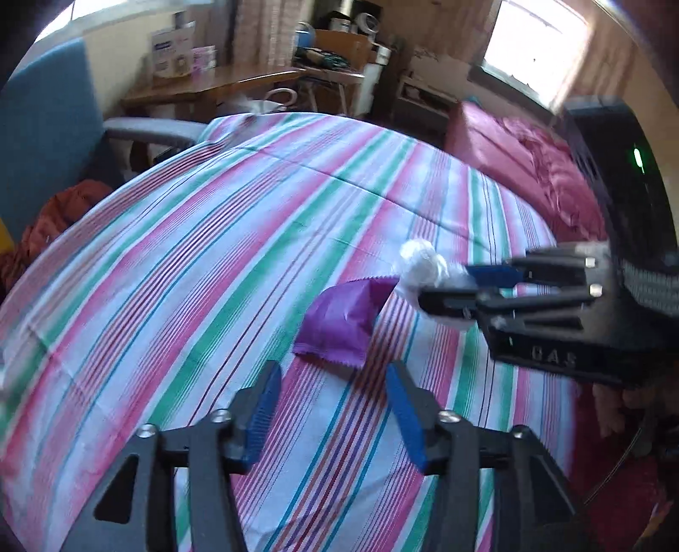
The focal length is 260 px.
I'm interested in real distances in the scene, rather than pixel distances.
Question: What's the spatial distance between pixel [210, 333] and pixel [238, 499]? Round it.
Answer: 11 cm

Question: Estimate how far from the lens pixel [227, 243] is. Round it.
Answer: 21 cm

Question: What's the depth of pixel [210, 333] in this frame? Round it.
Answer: 17 cm

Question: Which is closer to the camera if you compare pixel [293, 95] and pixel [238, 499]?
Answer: pixel [238, 499]

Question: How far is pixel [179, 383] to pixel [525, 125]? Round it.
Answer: 248 cm

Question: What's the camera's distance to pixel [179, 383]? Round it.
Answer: 14 cm

